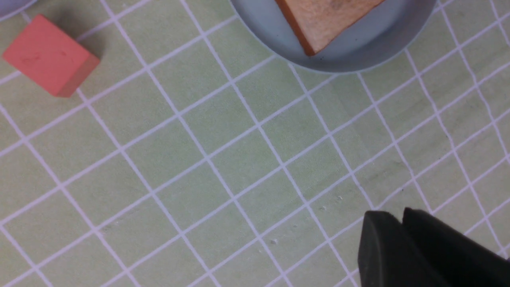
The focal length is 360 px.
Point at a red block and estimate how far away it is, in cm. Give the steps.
Location: (48, 56)
Opposite edges: (33, 81), (68, 35)
Span in pixels = √((68 − 33)² + (81 − 35)²) = 58 px
Actual span ≈ 3.5 cm
Depth = focal length × actual span ÷ span in pixels = 360 × 3.5 ÷ 58 = 21.7 cm
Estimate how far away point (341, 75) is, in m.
0.299
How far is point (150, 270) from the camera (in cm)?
27.8
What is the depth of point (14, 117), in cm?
24.7
